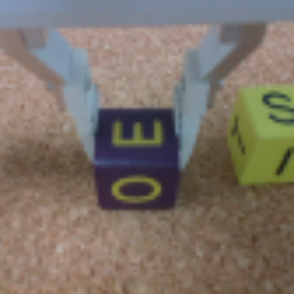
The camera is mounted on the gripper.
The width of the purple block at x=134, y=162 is 0.034 m.
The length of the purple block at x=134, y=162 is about 0.047 m.
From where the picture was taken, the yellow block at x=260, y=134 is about 0.158 m away.
